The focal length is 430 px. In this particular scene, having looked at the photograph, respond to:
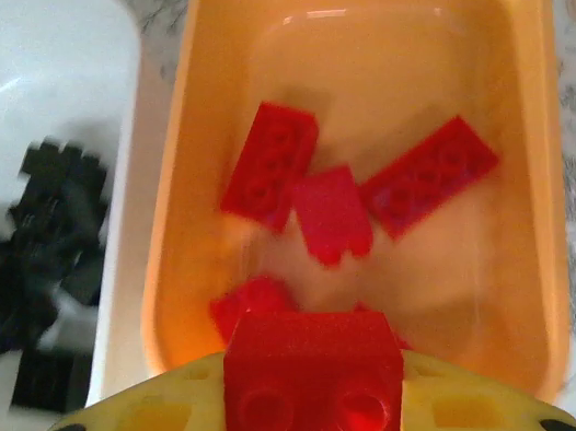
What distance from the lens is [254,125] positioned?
9.04 inches

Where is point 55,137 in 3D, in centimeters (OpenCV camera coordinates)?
(-15.1, -5.1, 28.2)

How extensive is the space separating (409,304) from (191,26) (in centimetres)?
17.4

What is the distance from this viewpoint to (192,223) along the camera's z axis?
0.206 metres

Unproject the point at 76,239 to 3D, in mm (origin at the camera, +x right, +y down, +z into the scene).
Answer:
(-110, 12, 225)

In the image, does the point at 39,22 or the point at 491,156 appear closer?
the point at 491,156

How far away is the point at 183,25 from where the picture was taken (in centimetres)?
28.4

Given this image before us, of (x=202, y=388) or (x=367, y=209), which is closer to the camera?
(x=202, y=388)

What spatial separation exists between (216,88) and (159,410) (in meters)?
0.187

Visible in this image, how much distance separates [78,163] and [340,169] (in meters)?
0.147

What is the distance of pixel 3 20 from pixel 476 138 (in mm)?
271

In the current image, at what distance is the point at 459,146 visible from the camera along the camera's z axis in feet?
0.675

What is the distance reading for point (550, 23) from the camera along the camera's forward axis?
0.172 meters

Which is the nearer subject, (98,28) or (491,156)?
(491,156)

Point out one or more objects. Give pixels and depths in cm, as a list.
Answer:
- orange tray [171, 224]: 18.9 cm

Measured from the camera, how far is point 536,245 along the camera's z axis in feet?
0.538

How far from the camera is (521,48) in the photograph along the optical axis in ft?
0.621

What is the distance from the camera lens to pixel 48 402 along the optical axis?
0.219 m
